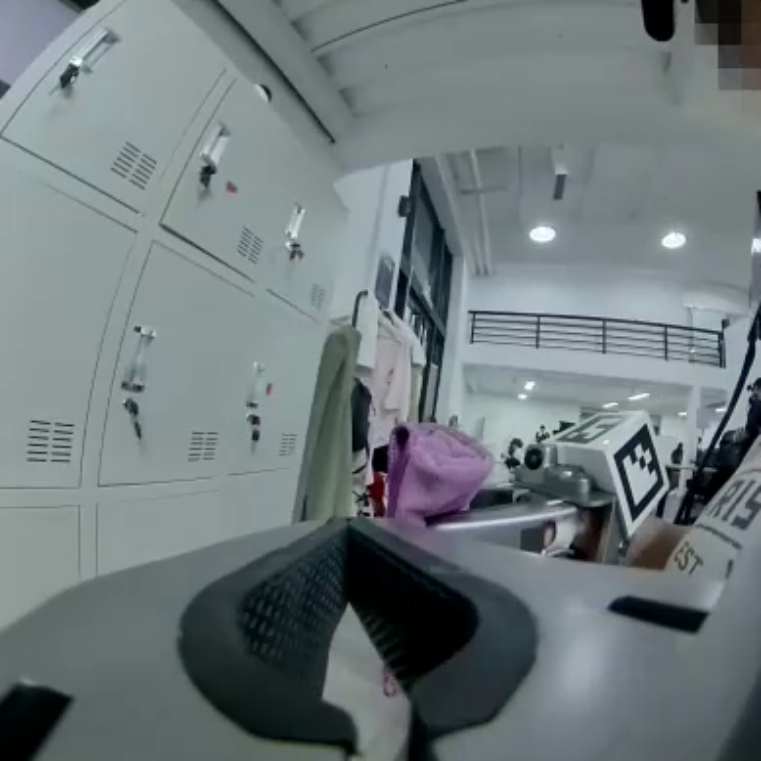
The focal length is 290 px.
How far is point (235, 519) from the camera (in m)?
0.68
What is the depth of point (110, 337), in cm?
39.6
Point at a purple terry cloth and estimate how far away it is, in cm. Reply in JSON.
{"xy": [437, 470], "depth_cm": 14.9}
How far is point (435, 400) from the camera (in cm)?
547.9
